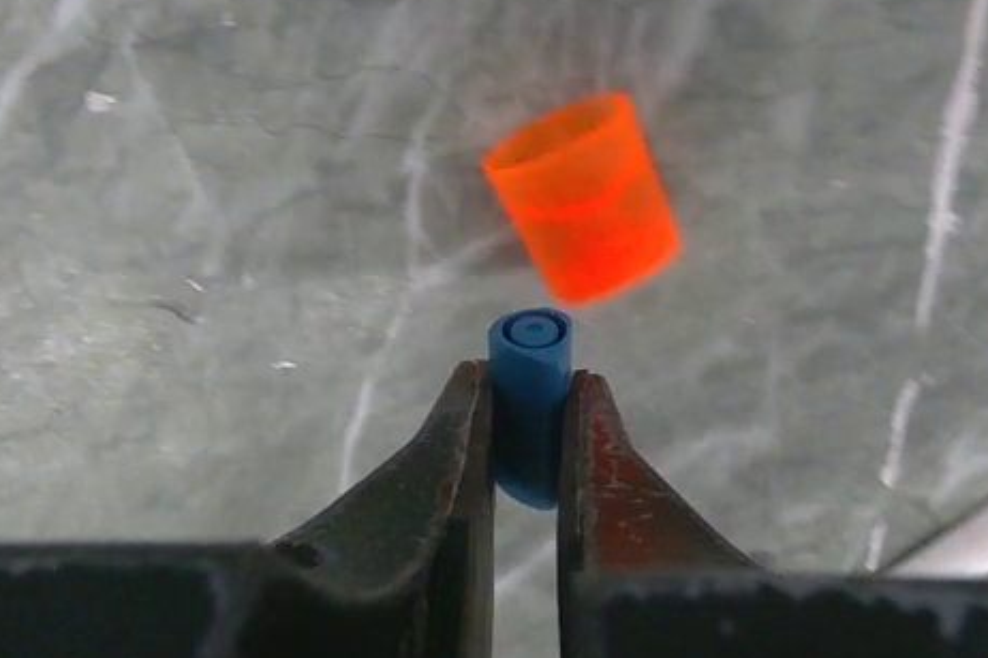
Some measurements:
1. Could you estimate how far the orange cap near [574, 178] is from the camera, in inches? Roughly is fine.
6 inches
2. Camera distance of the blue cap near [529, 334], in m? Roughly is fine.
0.13 meters
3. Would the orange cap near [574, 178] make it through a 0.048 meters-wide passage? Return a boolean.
true
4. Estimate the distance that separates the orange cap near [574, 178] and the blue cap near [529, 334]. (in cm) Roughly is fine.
3 centimeters
